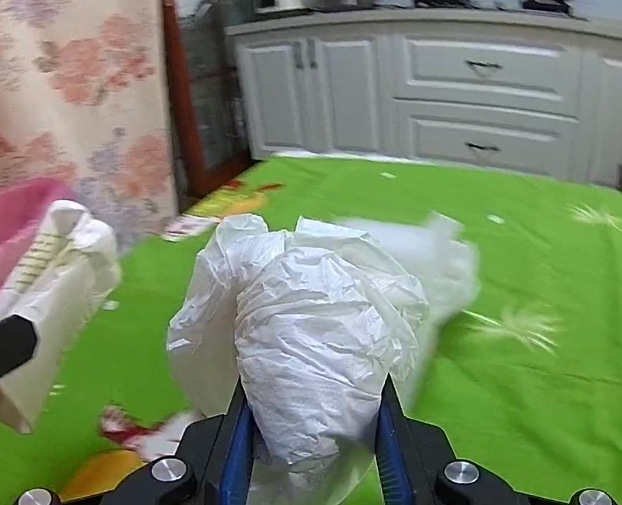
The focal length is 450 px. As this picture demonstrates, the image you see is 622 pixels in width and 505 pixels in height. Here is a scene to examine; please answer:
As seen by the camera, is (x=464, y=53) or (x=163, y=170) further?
(x=464, y=53)

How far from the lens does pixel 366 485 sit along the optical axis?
0.600 ft

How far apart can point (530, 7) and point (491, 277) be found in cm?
169.6

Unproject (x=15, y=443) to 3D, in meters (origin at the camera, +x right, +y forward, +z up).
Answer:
(-0.189, 0.218, -0.118)

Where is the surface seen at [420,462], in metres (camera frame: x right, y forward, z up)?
(0.021, 0.077, -0.040)

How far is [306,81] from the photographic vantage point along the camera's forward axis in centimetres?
185.9

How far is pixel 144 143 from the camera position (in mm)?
746

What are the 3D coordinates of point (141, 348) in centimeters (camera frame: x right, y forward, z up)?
(-11.6, 28.5, -6.5)

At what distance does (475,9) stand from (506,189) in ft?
4.218

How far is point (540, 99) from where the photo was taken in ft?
4.608

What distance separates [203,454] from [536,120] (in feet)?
5.573

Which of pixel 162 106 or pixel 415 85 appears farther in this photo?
pixel 415 85

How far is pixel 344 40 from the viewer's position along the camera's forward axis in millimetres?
1678

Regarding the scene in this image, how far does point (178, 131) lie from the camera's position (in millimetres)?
2030

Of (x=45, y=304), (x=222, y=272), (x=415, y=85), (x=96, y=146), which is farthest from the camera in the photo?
(x=415, y=85)

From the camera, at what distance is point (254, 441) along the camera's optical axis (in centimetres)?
9.6

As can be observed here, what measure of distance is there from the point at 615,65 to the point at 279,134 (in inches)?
59.20

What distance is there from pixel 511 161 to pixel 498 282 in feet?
4.852

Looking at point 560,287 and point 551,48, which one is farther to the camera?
point 551,48

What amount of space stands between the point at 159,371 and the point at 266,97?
191.6 cm

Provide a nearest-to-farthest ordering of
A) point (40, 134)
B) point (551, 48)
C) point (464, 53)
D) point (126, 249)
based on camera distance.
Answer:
point (40, 134) → point (126, 249) → point (551, 48) → point (464, 53)

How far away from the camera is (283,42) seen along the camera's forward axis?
181.0 cm

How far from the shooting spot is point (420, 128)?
1.716 meters
